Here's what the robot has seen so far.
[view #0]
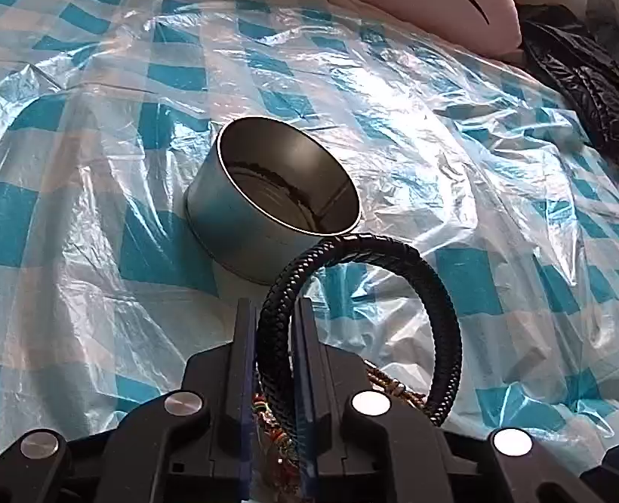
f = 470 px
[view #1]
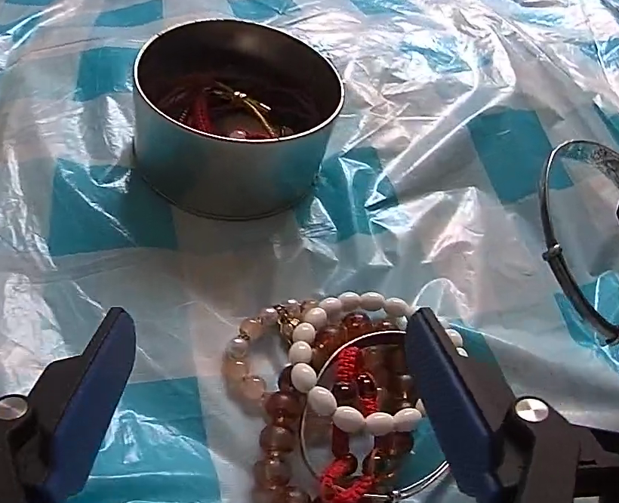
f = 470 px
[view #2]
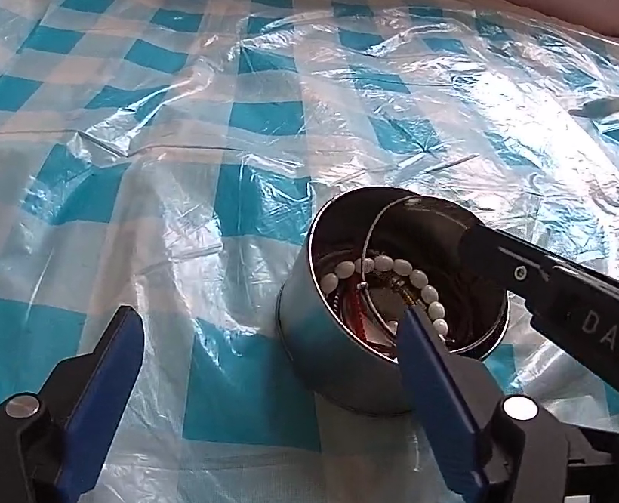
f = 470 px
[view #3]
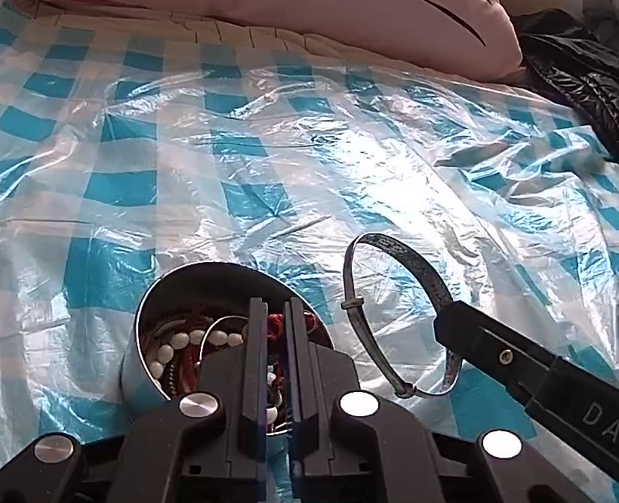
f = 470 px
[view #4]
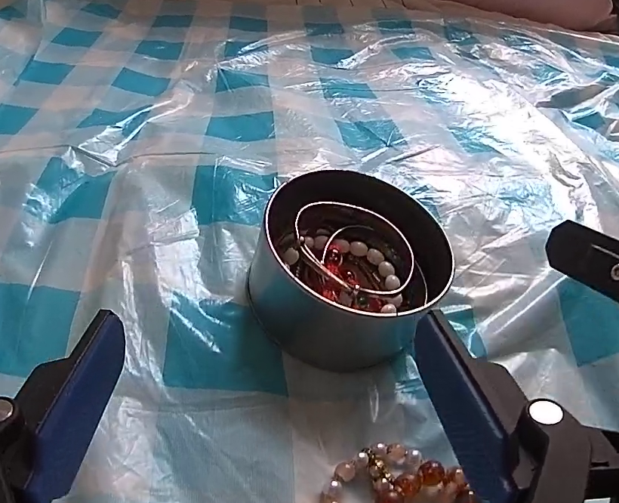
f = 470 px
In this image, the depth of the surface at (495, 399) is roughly 8.8 cm.
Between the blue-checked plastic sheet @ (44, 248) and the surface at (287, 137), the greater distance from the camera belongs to the surface at (287, 137).
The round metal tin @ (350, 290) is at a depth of 21.5 cm.
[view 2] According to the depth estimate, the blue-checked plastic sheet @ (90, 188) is 24.3 cm from the camera.
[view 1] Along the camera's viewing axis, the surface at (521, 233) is 22.2 cm out.
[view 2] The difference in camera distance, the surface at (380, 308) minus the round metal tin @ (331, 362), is 3.7 cm.
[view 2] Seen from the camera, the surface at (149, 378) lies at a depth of 17.5 cm.
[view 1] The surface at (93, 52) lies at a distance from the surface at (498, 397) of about 29.4 cm.
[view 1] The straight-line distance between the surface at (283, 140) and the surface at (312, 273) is 5.7 cm.
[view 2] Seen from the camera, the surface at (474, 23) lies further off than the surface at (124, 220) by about 38.2 cm.
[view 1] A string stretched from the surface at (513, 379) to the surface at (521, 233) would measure 8.6 cm.
